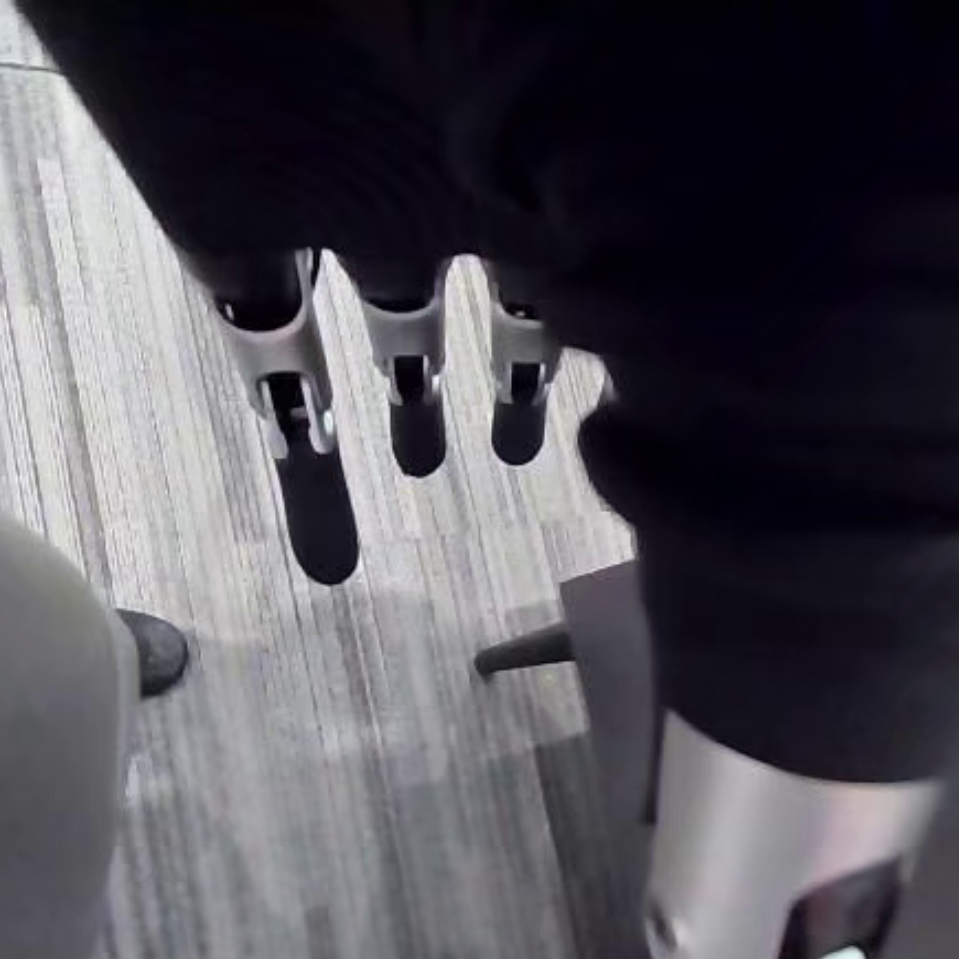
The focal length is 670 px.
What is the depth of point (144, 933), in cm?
51.0
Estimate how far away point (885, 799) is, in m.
0.073
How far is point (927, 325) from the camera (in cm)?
5.0
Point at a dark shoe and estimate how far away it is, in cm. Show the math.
Pixel: (164, 651)
Opposite edges: (149, 617), (169, 686)
Span in the image = sqrt((169 - 149)^2 + (686 - 617)^2) = 72 px
Actual span ≈ 5.7 cm
Depth = focal length * actual span / span in the image = 670 * 5.7 / 72 = 53.0 cm
